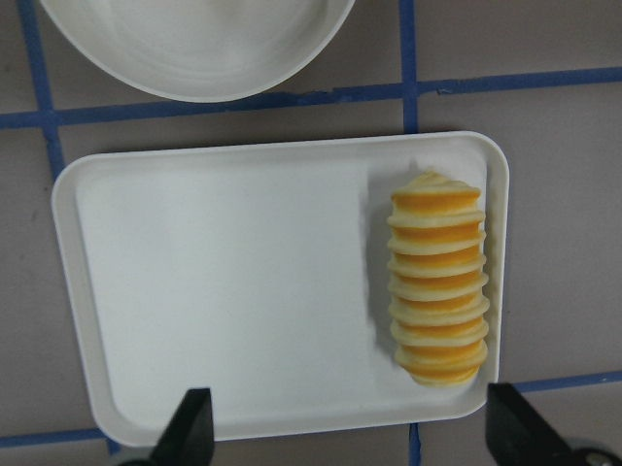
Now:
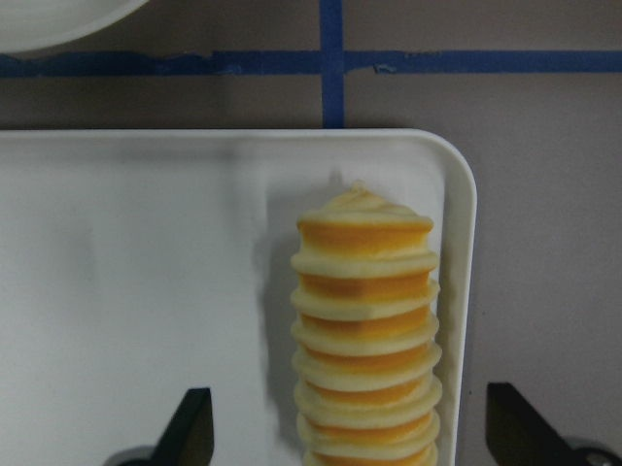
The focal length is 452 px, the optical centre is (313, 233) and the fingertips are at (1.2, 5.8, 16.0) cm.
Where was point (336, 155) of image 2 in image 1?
[413, 151]
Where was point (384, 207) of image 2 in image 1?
[448, 182]
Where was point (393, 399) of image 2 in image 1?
[458, 306]
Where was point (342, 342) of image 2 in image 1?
[424, 269]
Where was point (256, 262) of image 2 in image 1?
[361, 224]
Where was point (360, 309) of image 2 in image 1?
[435, 247]
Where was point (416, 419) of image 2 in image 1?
[473, 320]
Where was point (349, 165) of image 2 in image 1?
[422, 157]
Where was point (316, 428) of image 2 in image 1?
[406, 328]
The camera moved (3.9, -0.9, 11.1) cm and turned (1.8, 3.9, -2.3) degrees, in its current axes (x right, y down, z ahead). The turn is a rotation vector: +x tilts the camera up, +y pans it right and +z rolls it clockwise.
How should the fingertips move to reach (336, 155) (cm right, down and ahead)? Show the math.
Same point in image 1: (413, 151)
Lens distortion: small
With the camera's turn undone = (413, 151) rotated by (-1.8, -3.9, 2.3) degrees = (384, 170)
Shift in x = 384 - 336 = 48 px
Pixels from centre = 384 - 313 = 71 px
Depth = (focal length × move right - pixels from centre × move ahead) / shift = (452 × 3.9 - 71 × 11.1) / 48 = (1762.8 - 788.1) / 48 = 974.7 / 48 = 20.3 cm
Right of the camera = (x - centre x) × depth / focal length = (336 - 313) × 20.3 / 452 = 1.0 cm
Down from the camera = (y - centre y) × depth / focal length = (155 - 233) × 20.3 / 452 = -3.5 cm
From the fingertips = (right, down, depth) - fingertips = (1.0, -3.5, 20.3) - (1.2, 5.8, 16.0) = (-0.2, -9.3, 4.3) cm
Would the fingertips close on that exact spot? no
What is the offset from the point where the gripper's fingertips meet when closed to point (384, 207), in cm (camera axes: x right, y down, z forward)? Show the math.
Same point in image 1: (448, 182)
Lens distortion: small
With the camera's turn undone = (448, 182) rotated by (-1.8, -3.9, 2.3) degrees = (416, 202)
Shift in x = 416 - 384 = 32 px
Pixels from centre = 416 - 313 = 103 px
Depth = (focal length × move right - pixels from centre × move ahead) / shift = (452 × 3.9 - 103 × 11.1) / 32 = (1762.8 - 1143.3) / 32 = 619.5 / 32 = 19.4 cm
Right of the camera = (x - centre x) × depth / focal length = (384 - 313) × 19.4 / 452 = 3.0 cm
Down from the camera = (y - centre y) × depth / focal length = (207 - 233) × 19.4 / 452 = -1.1 cm
From the fingertips = (right, down, depth) - fingertips = (3.0, -1.1, 19.4) - (1.2, 5.8, 16.0) = (1.8, -6.9, 3.4) cm
Would the fingertips close on that exact spot? no
